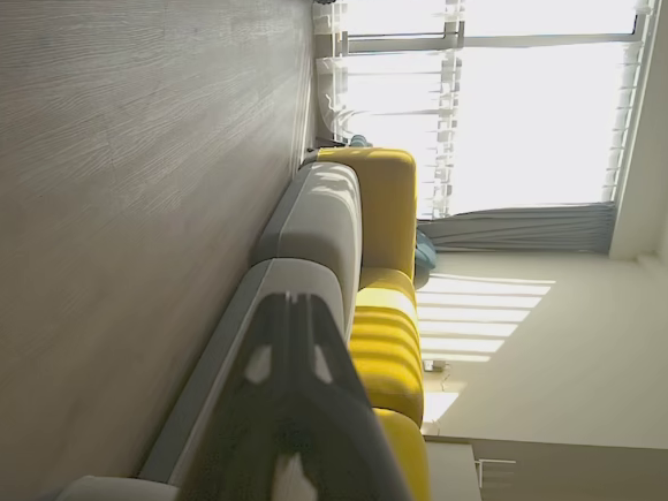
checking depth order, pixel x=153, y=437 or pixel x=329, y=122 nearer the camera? pixel x=153, y=437
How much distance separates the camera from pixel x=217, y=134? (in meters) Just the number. 1.66
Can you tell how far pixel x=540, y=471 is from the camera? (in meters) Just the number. 2.60
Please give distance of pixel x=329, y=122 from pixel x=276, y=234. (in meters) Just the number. 2.14
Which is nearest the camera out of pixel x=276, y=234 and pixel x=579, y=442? pixel x=276, y=234
